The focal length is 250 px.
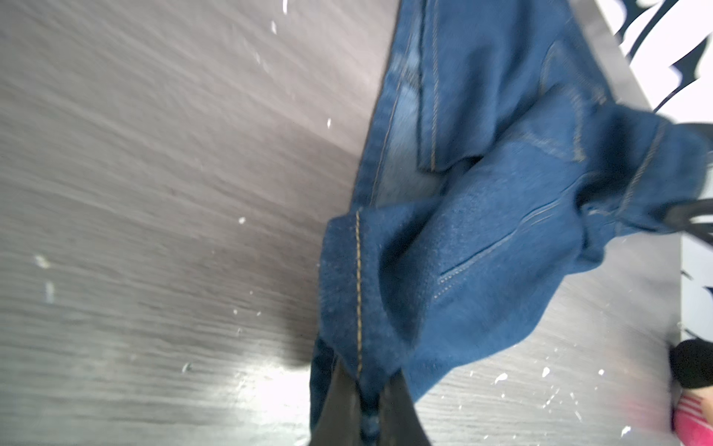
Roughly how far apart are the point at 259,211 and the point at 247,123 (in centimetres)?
4.3

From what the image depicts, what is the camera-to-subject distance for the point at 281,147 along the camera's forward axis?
138 mm

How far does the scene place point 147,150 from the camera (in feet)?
0.360

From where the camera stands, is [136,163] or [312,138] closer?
[136,163]

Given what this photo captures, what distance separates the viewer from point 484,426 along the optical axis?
0.206 meters

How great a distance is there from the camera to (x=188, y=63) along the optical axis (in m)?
0.119

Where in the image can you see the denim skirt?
[463, 251]

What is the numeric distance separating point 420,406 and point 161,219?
0.190 m

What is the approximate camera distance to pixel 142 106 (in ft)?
0.360

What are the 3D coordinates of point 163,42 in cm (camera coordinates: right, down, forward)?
(-9.3, -7.4, 11.5)

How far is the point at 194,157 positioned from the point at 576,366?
1.350 ft

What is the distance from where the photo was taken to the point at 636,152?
0.227 m

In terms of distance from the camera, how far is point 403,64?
0.182 metres

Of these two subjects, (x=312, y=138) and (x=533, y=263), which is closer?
(x=312, y=138)

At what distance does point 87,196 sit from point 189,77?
0.064 m

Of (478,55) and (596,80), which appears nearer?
(478,55)

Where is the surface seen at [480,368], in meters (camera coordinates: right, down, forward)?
(0.096, 0.120, 0.207)

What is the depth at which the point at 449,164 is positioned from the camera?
7.36 inches
